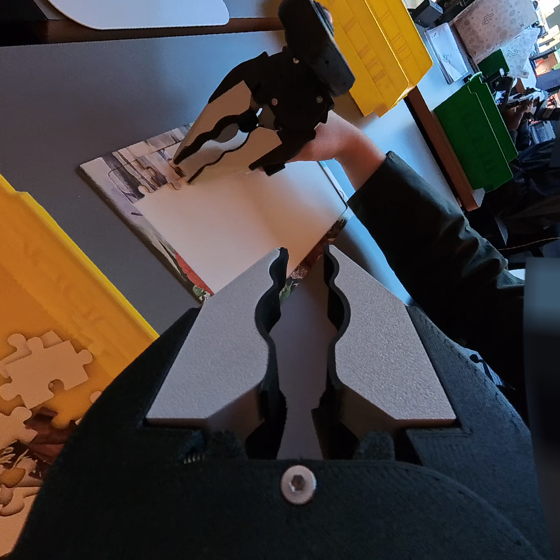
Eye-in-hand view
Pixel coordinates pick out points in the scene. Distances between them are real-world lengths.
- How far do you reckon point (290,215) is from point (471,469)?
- 36.2 centimetres
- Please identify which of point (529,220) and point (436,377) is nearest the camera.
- Point (436,377)
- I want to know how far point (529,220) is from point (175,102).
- 128.2 centimetres
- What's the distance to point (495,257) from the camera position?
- 38.8 centimetres
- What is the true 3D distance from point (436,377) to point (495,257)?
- 41.8 centimetres
